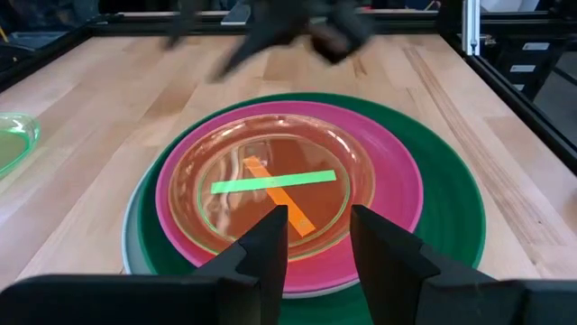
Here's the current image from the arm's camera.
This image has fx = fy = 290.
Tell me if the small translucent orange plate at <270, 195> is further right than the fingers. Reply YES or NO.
NO

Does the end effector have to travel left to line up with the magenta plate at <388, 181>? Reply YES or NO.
NO

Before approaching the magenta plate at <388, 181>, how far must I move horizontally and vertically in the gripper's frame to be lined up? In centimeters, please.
6.1 right, 2.9 down

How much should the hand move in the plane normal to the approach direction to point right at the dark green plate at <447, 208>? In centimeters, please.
10.8 right, 5.0 down

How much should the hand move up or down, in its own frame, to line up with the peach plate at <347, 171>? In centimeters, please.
2.9 down

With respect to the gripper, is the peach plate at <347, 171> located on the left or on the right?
right

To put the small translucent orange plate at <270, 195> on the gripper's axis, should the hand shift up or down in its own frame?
down

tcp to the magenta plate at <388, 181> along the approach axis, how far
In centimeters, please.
10.3

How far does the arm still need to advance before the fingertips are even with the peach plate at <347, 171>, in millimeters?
121

